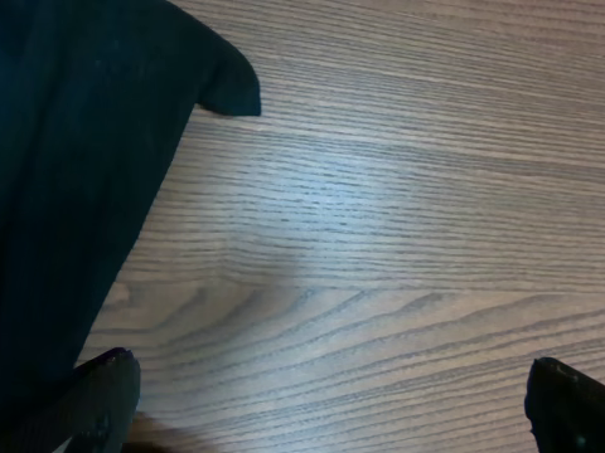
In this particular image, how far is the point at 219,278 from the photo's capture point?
0.236 metres

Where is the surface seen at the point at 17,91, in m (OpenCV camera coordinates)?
(-0.129, -0.061, 0.194)

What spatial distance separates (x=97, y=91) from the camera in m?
0.207

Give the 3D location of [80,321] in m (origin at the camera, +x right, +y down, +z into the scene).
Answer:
(-0.113, 0.049, 0.218)

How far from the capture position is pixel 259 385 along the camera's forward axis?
24.2 centimetres

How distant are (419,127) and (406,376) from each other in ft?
0.525

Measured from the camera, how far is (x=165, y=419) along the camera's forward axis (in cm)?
23.4

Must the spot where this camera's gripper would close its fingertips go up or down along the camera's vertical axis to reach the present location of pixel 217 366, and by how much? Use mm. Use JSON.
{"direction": "down", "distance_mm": 46}

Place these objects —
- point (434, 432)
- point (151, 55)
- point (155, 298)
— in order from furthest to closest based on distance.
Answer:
point (434, 432) → point (155, 298) → point (151, 55)

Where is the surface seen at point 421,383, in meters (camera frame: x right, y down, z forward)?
(0.078, 0.103, 0.261)

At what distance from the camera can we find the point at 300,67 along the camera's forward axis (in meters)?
0.238

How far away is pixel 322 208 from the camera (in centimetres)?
24.4

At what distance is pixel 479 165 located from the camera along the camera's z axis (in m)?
0.262

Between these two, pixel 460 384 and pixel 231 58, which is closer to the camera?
pixel 231 58

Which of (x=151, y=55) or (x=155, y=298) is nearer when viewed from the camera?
(x=151, y=55)

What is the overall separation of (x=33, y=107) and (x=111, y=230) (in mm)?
66

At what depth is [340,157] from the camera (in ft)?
0.803

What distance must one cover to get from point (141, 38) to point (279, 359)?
0.187m

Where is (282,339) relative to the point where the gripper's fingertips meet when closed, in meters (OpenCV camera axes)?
(-0.018, 0.033, 0.149)

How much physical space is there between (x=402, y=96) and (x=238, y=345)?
180 mm

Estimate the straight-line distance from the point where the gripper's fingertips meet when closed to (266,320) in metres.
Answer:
0.151

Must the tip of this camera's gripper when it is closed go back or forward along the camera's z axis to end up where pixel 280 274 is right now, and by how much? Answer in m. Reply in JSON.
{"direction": "forward", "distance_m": 0.147}

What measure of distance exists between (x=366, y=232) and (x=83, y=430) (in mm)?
191

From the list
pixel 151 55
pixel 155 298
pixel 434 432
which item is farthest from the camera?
pixel 434 432

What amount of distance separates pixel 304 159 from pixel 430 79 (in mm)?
96

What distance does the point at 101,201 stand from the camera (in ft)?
0.704

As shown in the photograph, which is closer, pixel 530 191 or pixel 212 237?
pixel 212 237
